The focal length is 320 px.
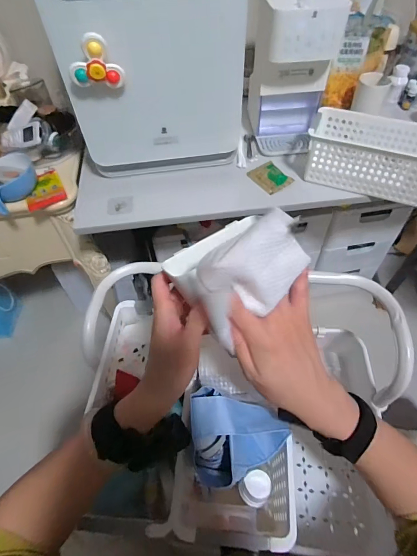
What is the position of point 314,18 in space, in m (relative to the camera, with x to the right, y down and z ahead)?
(0.198, -0.483, 0.602)

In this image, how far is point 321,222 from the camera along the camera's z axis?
1040mm

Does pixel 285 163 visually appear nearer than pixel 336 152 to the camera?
No

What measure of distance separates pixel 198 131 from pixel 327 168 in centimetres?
29.2

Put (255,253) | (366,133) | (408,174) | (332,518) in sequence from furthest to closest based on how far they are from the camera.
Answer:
(366,133) > (408,174) > (332,518) > (255,253)

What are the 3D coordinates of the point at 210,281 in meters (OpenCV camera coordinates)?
(0.002, 0.003, 0.281)

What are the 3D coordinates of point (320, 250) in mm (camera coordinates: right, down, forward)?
(395, -96, 1148)

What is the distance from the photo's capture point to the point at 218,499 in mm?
433

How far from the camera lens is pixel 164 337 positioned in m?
0.299

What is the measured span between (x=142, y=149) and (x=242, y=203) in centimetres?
24.7

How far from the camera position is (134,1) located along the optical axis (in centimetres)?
51.7

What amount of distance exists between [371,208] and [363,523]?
0.861 metres

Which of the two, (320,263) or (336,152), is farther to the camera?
(320,263)

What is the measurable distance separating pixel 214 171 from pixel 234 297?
0.577 meters

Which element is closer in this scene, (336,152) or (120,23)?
(120,23)

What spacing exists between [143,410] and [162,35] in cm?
60.1

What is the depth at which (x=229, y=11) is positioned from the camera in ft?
1.764

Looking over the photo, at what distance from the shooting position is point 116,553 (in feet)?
1.692

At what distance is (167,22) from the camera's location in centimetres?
54.7

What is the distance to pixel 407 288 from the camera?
4.494 ft

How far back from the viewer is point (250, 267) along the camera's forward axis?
26.3 centimetres

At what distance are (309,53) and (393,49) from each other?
41.2 cm

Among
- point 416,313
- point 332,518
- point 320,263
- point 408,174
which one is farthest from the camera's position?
point 416,313
